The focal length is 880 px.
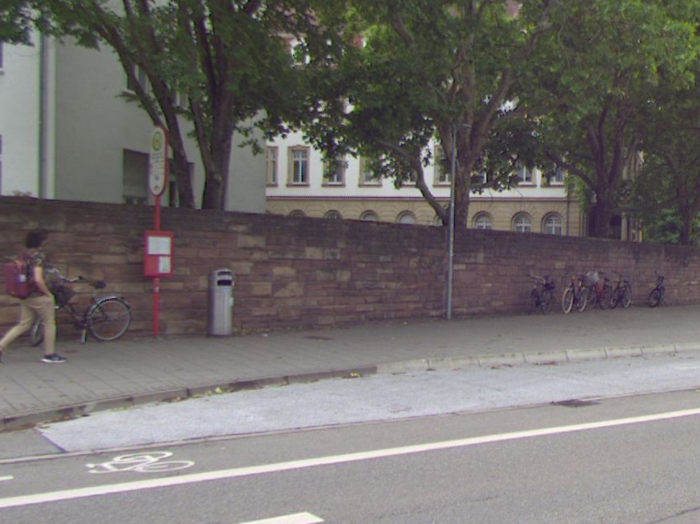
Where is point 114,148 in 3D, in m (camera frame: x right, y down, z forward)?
(-6.19, -2.93, 25.51)

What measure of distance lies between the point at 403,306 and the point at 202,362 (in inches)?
312

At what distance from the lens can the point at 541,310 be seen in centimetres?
2442

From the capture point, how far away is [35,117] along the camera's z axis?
2347 centimetres

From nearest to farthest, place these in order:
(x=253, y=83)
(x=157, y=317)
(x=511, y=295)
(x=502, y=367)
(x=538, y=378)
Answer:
(x=538, y=378), (x=502, y=367), (x=157, y=317), (x=253, y=83), (x=511, y=295)

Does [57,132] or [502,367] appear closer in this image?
[502,367]

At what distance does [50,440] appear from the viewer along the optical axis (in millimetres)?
8709

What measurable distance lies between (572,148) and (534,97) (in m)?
15.5

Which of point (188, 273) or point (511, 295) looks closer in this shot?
point (188, 273)

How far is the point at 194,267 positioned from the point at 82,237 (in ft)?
6.78

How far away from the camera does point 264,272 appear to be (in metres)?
17.9

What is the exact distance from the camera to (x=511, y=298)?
23.3m

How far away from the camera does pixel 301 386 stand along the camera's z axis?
12.0 metres

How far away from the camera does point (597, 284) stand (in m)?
26.5

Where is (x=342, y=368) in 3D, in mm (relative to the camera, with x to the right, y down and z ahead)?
(-81, 1483, 12925)

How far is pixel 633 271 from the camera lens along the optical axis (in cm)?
2875

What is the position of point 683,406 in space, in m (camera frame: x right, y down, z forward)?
(4.11, 1.73, 10.31)

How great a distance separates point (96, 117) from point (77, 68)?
4.20ft

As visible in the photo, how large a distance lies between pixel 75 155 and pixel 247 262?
28.1ft

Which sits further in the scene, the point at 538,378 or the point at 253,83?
the point at 253,83

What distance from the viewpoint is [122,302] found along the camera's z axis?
15.6 meters

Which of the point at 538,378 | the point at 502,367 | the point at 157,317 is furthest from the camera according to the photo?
the point at 157,317

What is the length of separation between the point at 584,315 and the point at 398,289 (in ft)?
19.3
